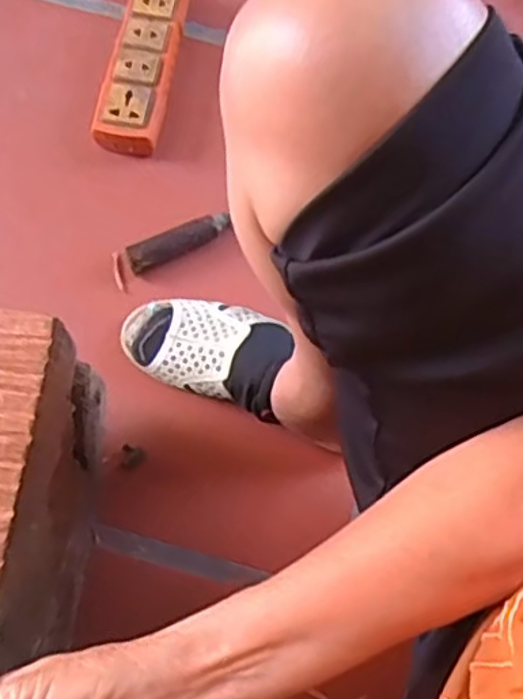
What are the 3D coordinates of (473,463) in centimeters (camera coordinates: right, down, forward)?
(10.1, 5.4, 36.0)

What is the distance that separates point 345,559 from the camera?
0.363 meters

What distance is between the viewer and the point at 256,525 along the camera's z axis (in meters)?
0.656

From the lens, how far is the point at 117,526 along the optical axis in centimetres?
66.2

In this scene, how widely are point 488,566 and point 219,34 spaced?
2.195ft

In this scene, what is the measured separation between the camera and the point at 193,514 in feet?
2.169

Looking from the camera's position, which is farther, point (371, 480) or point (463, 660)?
point (371, 480)

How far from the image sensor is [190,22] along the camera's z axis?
824mm

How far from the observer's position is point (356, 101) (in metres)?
0.266

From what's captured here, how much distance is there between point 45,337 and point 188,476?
0.769 ft

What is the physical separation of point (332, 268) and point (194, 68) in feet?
1.978

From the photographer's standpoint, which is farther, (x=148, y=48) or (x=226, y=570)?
(x=148, y=48)

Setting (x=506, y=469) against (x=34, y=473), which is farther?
(x=34, y=473)

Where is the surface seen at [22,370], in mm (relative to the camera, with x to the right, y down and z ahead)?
(-149, 13, 473)

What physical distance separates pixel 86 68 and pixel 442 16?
2.020ft

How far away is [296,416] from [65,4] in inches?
20.96

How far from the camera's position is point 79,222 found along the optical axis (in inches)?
29.66

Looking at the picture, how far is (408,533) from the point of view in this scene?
0.356m

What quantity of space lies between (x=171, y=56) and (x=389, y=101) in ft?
1.837

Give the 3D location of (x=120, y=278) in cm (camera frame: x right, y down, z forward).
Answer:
(-13.5, -6.8, 72.8)

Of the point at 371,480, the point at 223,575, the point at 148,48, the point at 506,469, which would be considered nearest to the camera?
the point at 506,469

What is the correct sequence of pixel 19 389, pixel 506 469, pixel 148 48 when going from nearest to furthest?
pixel 506 469 → pixel 19 389 → pixel 148 48

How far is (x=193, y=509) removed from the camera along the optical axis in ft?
2.172
